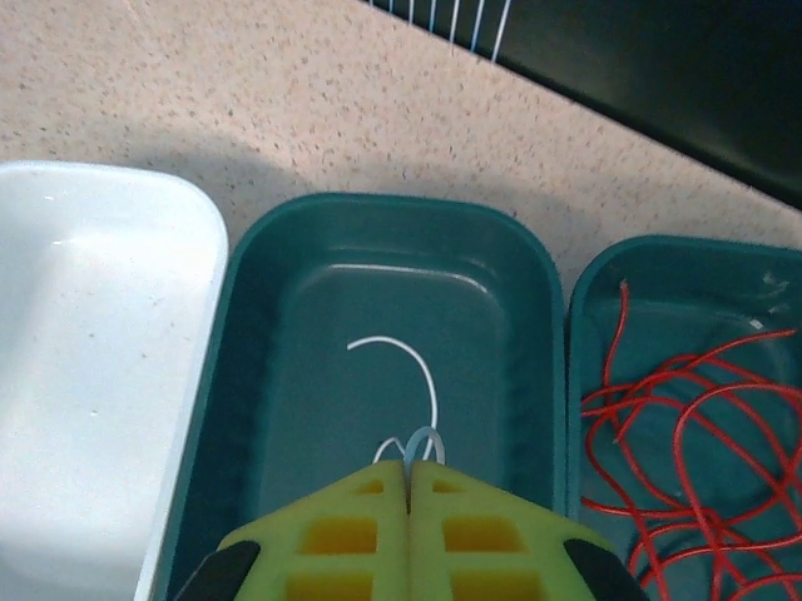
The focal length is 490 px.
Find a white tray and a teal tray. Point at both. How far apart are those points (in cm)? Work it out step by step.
White tray: at (115, 253), depth ~ 30.8 cm
Teal tray: at (453, 278), depth ~ 30.2 cm
Offset in the image plane ~ 21.3 cm
Depth offset = 30.8 - 30.2 = 0.6 cm
Distance = sqrt(offset in the image plane**2 + depth offset**2) = sqrt(21.3**2 + 0.6**2) = 21.3 cm
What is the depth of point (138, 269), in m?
0.306
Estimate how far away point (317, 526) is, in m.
0.071
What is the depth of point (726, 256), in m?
0.252
